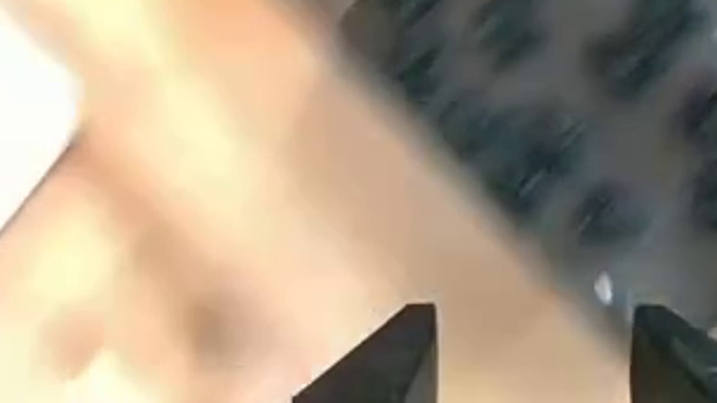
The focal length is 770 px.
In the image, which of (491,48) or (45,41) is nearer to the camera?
(491,48)

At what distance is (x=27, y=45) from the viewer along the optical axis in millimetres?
305

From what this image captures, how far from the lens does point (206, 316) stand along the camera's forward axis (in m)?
0.283

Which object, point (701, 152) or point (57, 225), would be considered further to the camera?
point (57, 225)

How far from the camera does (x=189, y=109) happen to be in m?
0.296

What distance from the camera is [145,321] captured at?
286mm

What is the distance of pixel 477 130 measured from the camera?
0.275m

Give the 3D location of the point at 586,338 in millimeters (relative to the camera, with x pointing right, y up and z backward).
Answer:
(79, -48, -259)

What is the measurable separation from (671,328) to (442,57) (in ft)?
0.661

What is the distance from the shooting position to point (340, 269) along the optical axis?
27.7cm

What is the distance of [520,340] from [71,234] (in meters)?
0.165

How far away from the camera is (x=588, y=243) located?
0.262 m

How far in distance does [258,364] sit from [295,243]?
0.044m

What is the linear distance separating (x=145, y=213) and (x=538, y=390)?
0.154 m

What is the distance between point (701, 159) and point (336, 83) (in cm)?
13.5

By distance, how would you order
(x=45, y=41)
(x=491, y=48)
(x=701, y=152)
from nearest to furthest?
(x=701, y=152)
(x=491, y=48)
(x=45, y=41)

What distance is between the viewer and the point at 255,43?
0.296 m

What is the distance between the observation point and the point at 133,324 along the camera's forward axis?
28.7cm

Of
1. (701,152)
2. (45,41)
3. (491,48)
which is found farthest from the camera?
(45,41)

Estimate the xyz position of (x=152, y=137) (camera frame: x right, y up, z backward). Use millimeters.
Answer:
(-74, 23, -297)

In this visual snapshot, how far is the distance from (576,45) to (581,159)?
0.138ft

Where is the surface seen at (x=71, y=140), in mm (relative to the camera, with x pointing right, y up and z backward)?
(-102, 22, -299)
